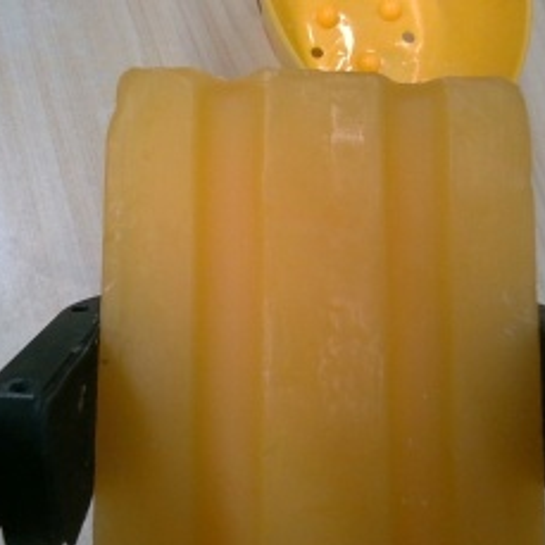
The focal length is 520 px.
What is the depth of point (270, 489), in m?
0.071
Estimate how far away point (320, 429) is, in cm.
7.2
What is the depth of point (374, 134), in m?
0.077
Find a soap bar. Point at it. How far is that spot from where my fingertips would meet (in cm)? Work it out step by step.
Where the fingertips would meet: pixel (299, 315), depth ≈ 11.2 cm
Soap bar: pixel (320, 431), depth ≈ 7.2 cm
Ahead = object depth - fingertip depth = 7.2 - 11.2 = -4.0 cm
Right of the fingertips ≈ 0.0 cm
Down from the fingertips ≈ 1.4 cm
Straight-line distance = √(ahead² + right² + down²) = √((-4.0)² + 0.0² + 1.4²) = 4.2 cm
